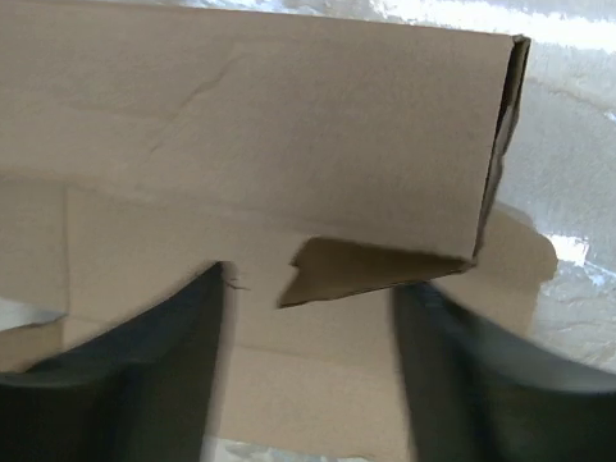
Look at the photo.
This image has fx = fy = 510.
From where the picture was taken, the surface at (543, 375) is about 0.066 meters away.
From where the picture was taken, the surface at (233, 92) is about 0.112 meters away.
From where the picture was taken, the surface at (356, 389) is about 0.244 meters away.
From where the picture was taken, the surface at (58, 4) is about 0.116 meters away.
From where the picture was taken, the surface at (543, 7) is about 0.180 meters away.
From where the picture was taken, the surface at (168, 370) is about 0.093 meters away.
